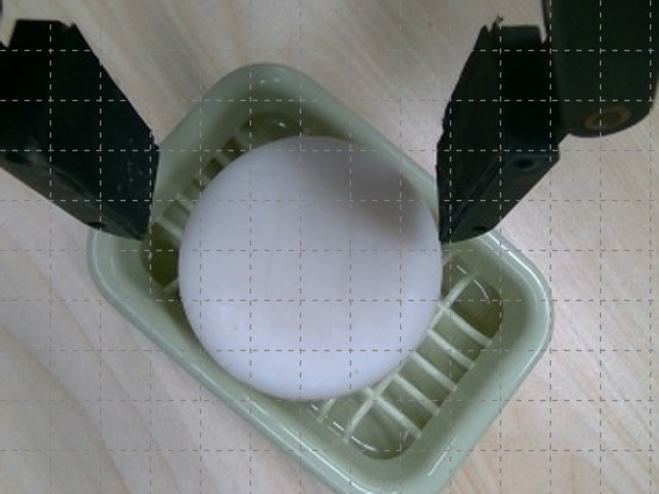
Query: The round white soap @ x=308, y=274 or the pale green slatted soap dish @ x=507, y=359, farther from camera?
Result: the pale green slatted soap dish
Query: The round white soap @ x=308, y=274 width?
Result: 2.5 inches
